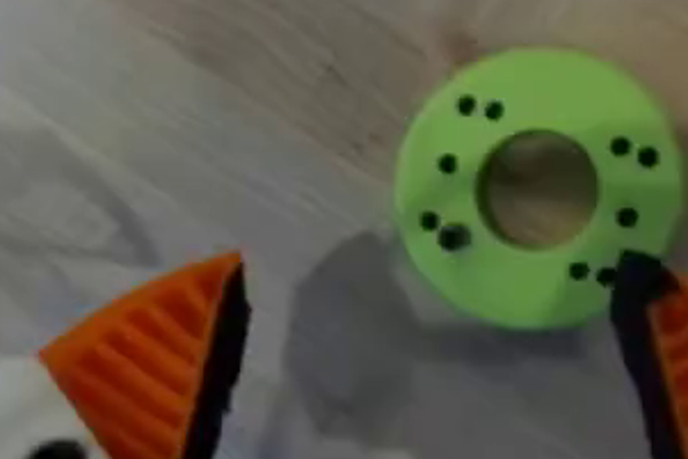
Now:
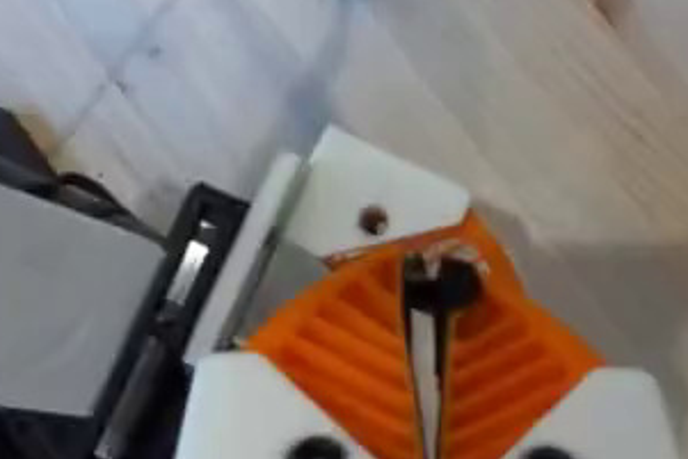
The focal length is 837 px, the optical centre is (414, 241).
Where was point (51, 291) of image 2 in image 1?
out of view
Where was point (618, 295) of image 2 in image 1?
[206, 184]
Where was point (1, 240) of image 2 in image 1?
out of view
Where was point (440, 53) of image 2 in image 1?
out of view
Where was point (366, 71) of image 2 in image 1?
out of view
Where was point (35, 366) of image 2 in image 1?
out of view
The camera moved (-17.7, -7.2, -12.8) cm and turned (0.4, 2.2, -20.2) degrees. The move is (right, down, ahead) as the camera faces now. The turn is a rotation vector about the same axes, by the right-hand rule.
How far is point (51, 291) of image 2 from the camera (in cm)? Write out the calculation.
Match in image 1: out of view, so can't triangulate
Depth ≈ 22.9 cm
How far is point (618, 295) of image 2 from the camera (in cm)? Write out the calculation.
Match in image 1: (206, 184)
Lens distortion: small
With the camera's turn undone = (206, 184) rotated by (-0.4, -2.2, 20.2) degrees = (204, 115)
Parallax in x = 204 − 618 = -414 px
Pixels from centre = 204 − 414 = -210 px
Depth = (focal length × move right − pixels from centre × move ahead) / parallax = (837 × (-17.7) − (-210) × (-12.8)) / (-414) = (-14814.9 − 2688) / (-414) = -17502.9 / (-414) = 42.3 cm
